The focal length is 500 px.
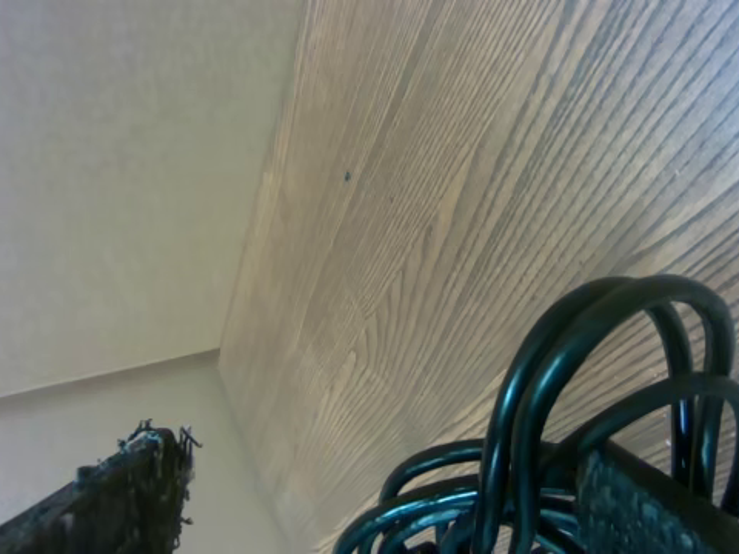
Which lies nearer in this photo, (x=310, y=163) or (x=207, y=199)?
(x=310, y=163)

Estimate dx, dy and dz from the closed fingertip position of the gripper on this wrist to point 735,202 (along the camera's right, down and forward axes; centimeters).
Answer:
(15.5, -6.7, 11.4)

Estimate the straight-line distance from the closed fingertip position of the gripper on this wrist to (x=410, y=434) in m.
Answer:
0.377

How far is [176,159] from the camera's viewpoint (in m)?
0.544

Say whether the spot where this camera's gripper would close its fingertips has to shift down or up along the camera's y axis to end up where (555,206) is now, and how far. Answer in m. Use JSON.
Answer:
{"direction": "up", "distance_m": 0.075}

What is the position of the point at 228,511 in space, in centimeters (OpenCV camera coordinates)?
(-23.1, 38.6, 82.7)

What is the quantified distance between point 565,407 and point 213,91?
42.9cm

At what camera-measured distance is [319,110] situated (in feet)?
1.565

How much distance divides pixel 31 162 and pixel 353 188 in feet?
1.000

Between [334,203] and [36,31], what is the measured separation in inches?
10.69

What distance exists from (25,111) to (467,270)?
1.312 feet

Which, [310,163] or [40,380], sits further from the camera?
[40,380]

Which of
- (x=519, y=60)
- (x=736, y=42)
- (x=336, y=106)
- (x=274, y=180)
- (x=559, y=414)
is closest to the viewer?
(x=736, y=42)

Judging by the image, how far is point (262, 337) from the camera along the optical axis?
727 millimetres

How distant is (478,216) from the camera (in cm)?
33.4

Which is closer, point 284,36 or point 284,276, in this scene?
point 284,36

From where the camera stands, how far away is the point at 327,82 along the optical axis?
458 mm

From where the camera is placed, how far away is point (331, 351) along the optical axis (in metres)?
0.553

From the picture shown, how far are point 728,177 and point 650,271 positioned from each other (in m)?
0.056

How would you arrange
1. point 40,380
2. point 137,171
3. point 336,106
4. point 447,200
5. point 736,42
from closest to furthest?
point 736,42
point 447,200
point 336,106
point 137,171
point 40,380

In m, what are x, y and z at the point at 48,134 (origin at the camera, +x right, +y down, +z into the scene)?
(-0.293, -0.130, 0.463)

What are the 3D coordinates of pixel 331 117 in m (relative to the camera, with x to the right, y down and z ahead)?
(-0.034, -0.147, 0.462)

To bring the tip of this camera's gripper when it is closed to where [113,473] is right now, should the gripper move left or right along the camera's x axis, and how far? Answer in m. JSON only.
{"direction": "left", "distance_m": 0.041}

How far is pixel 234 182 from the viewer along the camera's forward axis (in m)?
0.607

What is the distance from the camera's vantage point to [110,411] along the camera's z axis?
0.867m

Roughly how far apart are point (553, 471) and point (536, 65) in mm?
245

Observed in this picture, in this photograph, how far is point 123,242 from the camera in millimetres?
609
